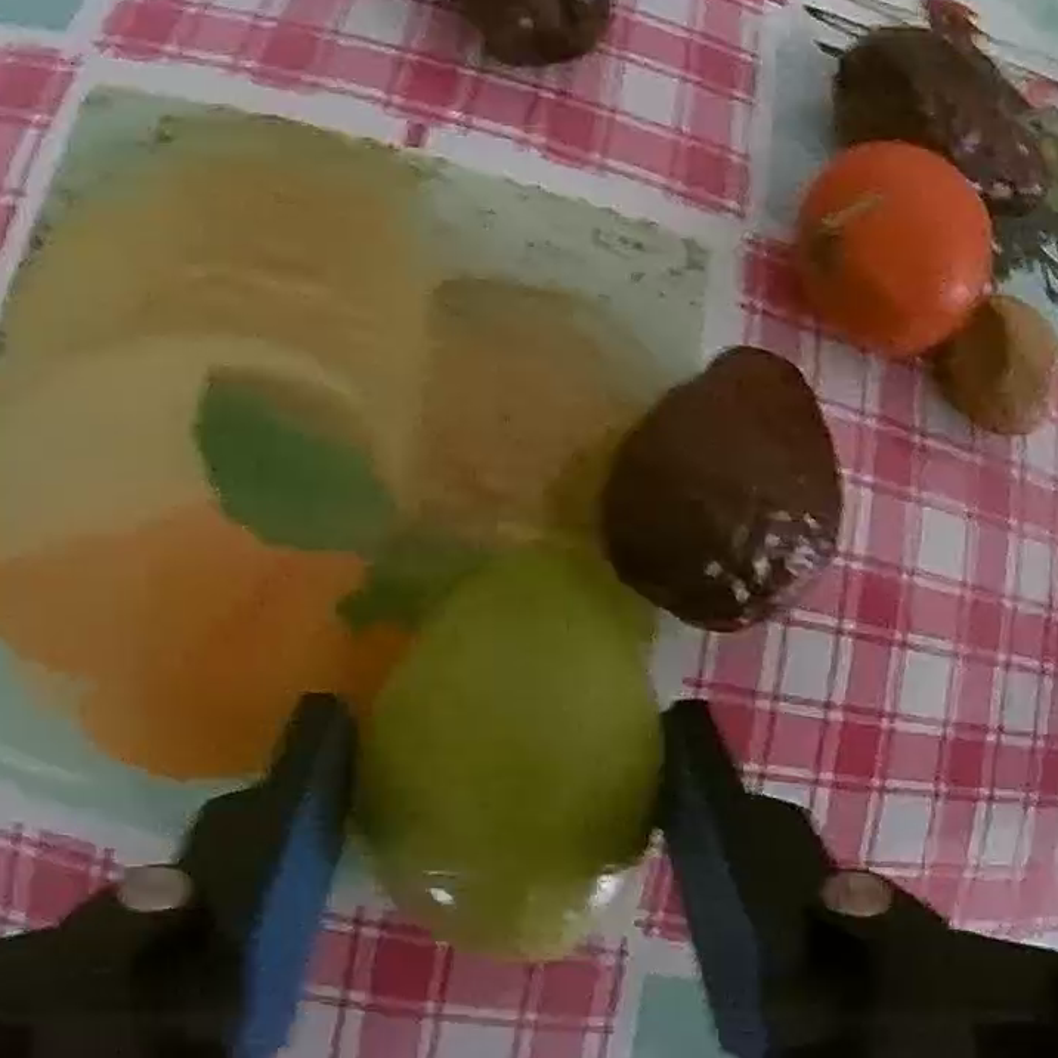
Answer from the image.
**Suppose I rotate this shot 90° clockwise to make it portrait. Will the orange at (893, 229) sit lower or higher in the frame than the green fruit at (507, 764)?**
lower

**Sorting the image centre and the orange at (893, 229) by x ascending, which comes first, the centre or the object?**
the centre

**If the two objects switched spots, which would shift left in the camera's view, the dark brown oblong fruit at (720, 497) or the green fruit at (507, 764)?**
the dark brown oblong fruit

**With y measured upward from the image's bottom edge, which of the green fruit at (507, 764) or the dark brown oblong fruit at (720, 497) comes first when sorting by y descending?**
the dark brown oblong fruit

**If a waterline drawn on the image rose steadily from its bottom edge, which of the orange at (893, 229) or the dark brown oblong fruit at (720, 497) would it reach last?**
the orange

